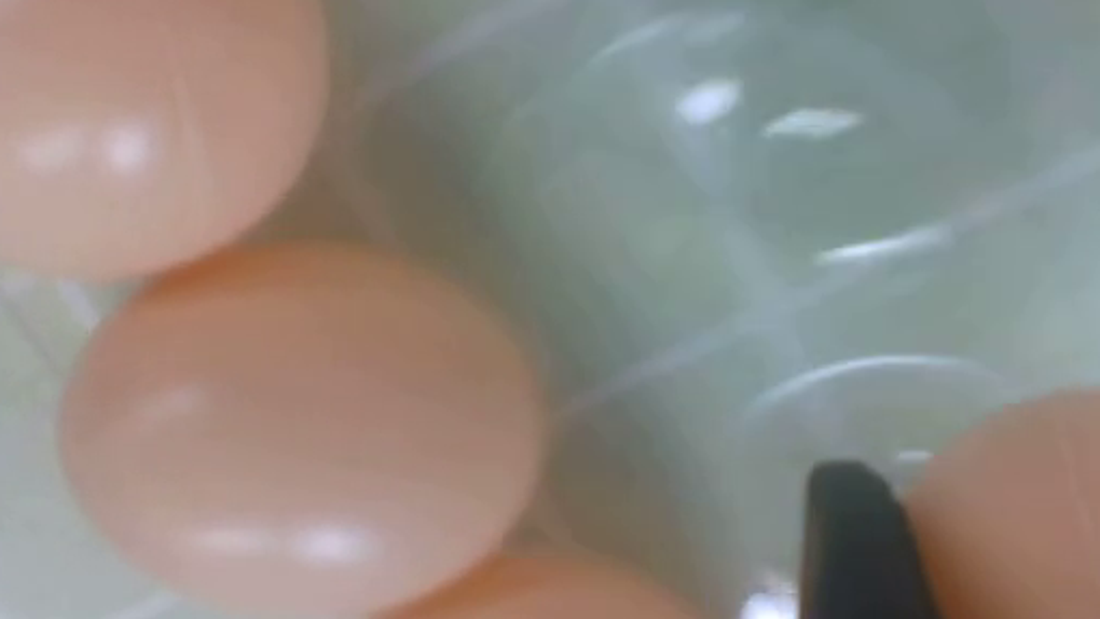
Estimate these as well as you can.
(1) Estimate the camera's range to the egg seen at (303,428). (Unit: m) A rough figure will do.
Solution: Roughly 0.14 meters from the viewpoint.
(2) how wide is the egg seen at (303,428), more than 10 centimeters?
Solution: No.
